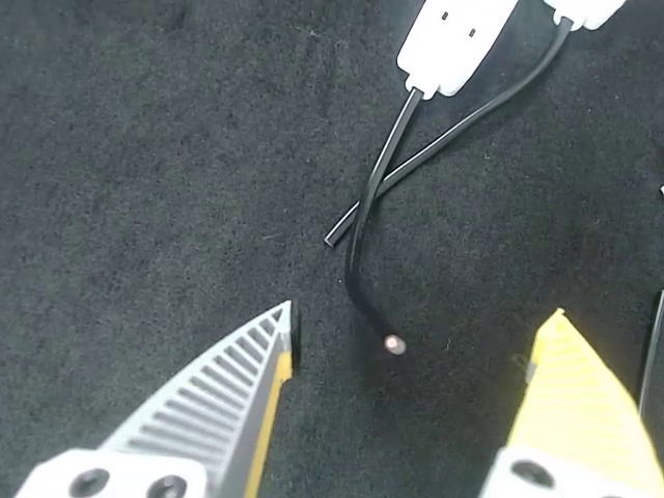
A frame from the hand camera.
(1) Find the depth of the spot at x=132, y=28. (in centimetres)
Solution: roughly 18.4 centimeters
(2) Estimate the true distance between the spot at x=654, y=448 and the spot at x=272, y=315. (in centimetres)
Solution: roughly 15.9 centimeters
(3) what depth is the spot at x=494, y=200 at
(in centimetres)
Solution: roughly 18.5 centimeters
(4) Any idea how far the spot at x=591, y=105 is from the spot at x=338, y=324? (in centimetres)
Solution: roughly 13.6 centimeters
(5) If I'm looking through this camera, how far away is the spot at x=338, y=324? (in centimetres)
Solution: roughly 17.5 centimeters
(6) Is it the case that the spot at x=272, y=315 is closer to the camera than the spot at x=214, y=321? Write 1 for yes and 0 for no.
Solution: 1
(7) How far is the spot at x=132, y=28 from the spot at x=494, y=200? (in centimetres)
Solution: roughly 15.6 centimeters
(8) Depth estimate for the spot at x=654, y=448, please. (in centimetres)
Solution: roughly 17.6 centimeters
